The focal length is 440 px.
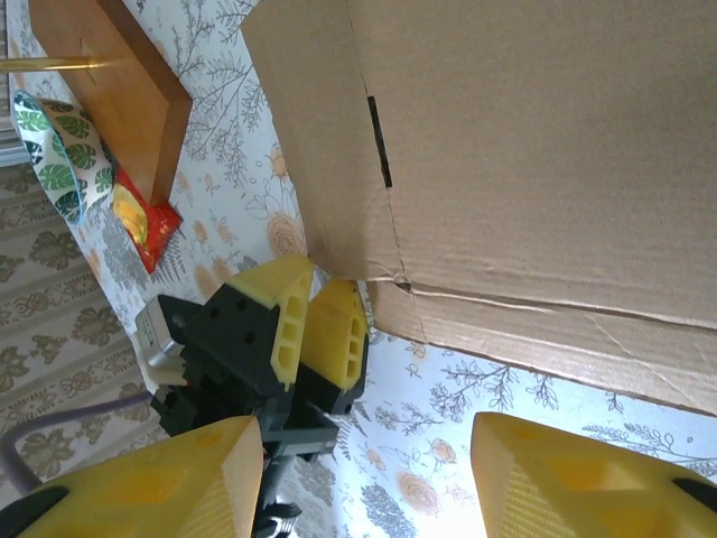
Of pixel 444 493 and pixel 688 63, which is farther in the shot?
pixel 444 493

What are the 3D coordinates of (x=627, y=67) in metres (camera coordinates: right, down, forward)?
(0.081, -0.061, 0.132)

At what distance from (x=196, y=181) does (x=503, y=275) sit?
0.833 feet

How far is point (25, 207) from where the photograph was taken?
0.703 m

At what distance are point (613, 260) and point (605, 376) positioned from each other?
5.4 centimetres

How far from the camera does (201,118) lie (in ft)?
0.984

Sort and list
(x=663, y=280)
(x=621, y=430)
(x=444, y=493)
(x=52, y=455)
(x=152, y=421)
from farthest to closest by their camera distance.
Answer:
(x=152, y=421) → (x=52, y=455) → (x=444, y=493) → (x=621, y=430) → (x=663, y=280)

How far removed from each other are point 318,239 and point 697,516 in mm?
214

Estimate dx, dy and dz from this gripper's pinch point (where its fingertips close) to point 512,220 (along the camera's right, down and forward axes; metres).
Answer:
(0.056, -0.054, 0.072)

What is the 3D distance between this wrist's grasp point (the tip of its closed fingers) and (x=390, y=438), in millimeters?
218

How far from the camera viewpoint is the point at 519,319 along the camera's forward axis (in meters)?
0.186

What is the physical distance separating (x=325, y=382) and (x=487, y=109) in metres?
0.160

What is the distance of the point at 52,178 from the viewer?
44.1cm

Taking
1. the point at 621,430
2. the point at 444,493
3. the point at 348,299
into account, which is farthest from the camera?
the point at 444,493

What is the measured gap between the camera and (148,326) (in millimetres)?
262

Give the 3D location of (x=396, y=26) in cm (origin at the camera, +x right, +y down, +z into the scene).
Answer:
(1.3, -9.1, 16.3)

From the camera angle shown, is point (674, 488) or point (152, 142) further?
point (152, 142)

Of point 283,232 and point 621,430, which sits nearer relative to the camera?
point 621,430

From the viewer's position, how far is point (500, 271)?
0.589 ft

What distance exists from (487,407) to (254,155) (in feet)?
0.659

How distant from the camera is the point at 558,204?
0.159m

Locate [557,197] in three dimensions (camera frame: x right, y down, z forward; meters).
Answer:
(0.071, -0.026, 0.159)

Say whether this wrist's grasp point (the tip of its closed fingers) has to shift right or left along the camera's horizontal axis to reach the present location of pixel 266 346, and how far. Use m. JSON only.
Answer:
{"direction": "left", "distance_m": 0.043}

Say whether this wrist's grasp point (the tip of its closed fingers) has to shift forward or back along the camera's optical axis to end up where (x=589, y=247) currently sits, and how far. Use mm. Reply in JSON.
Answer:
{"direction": "forward", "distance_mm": 58}

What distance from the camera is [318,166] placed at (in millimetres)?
221

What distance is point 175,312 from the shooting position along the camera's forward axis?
26.7 cm
